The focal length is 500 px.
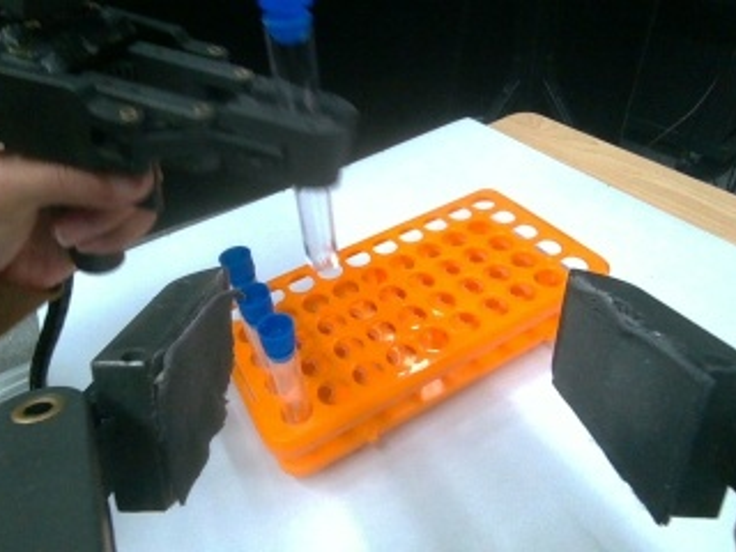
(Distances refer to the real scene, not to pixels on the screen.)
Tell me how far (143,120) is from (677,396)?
15.1 cm

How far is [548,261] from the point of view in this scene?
33.7cm

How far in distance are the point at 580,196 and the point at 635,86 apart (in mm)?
1155

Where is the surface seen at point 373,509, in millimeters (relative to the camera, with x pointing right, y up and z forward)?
(3, -127, 272)

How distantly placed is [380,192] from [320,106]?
0.341 meters

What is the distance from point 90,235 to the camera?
0.202 metres

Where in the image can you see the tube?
(316, 226)

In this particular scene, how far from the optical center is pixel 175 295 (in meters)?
0.087

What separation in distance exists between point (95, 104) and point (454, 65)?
142.9cm

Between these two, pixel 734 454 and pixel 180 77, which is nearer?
pixel 734 454

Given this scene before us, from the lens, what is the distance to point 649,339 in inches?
3.15

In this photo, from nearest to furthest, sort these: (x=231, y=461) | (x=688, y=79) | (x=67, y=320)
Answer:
(x=231, y=461)
(x=67, y=320)
(x=688, y=79)

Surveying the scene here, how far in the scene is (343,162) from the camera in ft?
0.558

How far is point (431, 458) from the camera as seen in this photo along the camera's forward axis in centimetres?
29.1

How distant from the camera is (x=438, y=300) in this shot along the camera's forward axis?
325mm

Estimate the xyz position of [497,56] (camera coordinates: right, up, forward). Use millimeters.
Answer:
(386, 656, 1506)

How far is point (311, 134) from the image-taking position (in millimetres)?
162

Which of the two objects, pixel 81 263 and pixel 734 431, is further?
pixel 81 263
